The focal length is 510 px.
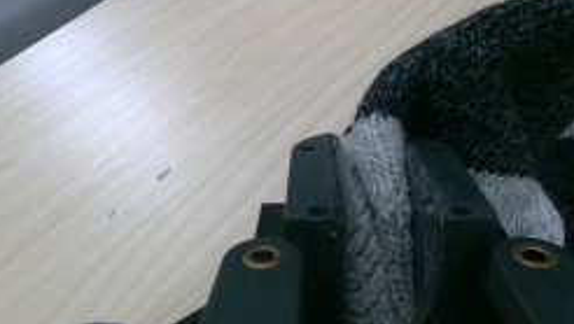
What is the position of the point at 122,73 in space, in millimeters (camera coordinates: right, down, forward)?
(-107, -58, 339)

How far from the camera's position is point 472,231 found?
0.248 ft

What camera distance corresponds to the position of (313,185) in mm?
90

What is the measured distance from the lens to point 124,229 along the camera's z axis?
263 mm

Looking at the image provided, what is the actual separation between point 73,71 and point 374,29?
205 mm

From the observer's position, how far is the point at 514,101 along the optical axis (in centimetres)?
12.3

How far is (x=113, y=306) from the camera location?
0.239 metres

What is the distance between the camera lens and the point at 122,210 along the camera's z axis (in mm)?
271

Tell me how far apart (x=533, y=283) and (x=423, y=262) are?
0.074 feet

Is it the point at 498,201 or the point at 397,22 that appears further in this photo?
the point at 397,22

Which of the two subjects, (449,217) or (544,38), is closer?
(449,217)

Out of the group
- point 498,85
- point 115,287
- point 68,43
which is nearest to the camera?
point 498,85

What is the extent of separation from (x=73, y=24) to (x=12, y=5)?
1520 mm

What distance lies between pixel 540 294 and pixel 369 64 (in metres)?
0.243

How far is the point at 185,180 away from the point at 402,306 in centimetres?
20.0

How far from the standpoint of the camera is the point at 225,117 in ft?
0.963

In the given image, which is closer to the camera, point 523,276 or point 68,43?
point 523,276

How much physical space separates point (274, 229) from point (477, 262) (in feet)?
0.114

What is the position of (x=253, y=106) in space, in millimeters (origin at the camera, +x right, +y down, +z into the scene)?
(-19, -33, 294)

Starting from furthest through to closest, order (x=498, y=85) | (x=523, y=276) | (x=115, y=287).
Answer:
1. (x=115, y=287)
2. (x=498, y=85)
3. (x=523, y=276)

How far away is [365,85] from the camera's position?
283 millimetres

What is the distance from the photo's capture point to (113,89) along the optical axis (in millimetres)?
331

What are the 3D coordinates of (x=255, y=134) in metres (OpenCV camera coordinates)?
(-0.017, -0.016, 0.281)
